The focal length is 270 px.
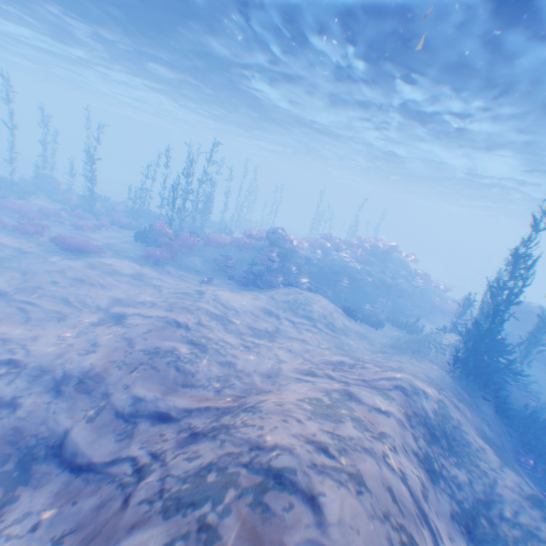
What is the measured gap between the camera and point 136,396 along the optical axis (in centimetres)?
600

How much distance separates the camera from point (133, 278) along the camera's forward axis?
45.1 ft

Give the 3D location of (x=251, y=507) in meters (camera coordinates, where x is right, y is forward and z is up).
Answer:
(-0.23, 2.88, -2.47)

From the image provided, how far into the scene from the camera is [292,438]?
381 cm

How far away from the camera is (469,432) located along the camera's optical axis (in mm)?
6973

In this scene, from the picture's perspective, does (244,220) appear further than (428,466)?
Yes

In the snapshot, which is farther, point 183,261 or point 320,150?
point 320,150

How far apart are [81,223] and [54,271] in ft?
27.8

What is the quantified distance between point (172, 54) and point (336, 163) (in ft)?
102

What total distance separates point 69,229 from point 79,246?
4.92m

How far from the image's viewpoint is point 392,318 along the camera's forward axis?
59.8ft

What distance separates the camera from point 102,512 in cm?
347

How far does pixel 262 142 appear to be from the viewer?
146 ft

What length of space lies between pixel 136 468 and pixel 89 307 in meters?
8.06

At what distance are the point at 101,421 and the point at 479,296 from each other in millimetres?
46262

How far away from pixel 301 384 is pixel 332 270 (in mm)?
13992

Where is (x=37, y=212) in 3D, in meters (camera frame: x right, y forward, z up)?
(-16.53, 19.20, 4.29)

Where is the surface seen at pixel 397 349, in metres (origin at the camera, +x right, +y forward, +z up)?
(5.82, 12.72, -3.56)

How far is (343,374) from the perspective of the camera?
24.8 ft

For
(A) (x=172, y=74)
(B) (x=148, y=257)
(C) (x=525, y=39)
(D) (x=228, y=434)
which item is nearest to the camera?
(D) (x=228, y=434)

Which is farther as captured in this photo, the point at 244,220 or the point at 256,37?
the point at 244,220

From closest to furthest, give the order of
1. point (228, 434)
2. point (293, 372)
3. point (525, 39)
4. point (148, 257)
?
point (228, 434) < point (293, 372) < point (525, 39) < point (148, 257)

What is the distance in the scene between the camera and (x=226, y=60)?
660 inches
